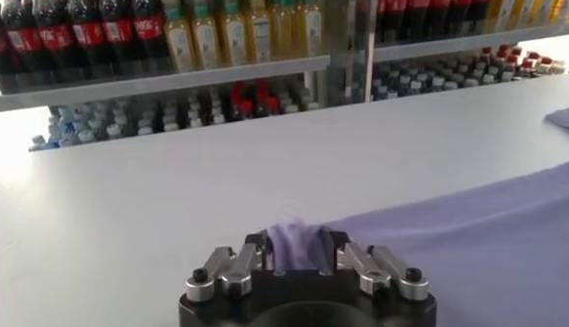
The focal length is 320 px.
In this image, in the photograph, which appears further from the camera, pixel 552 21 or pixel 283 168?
pixel 552 21

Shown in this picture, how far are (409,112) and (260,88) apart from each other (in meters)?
0.704

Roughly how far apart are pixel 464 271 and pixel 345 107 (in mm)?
268

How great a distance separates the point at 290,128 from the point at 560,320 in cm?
28.8

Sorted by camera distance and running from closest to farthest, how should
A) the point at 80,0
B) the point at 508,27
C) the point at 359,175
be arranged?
the point at 359,175 → the point at 80,0 → the point at 508,27

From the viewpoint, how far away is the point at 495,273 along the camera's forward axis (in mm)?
210

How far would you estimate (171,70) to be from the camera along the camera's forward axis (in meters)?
0.862

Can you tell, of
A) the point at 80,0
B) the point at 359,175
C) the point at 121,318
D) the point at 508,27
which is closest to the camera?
the point at 121,318

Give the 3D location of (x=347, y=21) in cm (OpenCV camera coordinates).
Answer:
(16.0, -35.8, 81.8)

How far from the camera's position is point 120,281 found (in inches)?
8.53

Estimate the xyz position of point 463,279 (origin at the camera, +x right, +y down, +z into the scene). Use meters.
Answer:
(0.114, 0.074, 0.207)

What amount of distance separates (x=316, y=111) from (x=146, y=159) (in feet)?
0.716

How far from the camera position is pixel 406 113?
1.355ft

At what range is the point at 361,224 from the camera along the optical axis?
9.94 inches

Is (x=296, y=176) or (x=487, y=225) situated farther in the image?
(x=296, y=176)

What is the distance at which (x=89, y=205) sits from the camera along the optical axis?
0.937 ft

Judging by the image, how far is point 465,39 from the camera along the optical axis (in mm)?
1007

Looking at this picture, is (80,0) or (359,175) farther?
(80,0)

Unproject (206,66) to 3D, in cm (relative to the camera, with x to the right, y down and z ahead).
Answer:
(-21.5, -26.5, 87.7)

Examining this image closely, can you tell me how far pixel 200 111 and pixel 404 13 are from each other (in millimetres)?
690

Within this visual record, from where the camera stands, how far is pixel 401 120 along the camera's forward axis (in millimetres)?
398

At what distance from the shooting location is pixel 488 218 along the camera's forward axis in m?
0.252

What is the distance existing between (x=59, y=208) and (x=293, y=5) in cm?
79.0
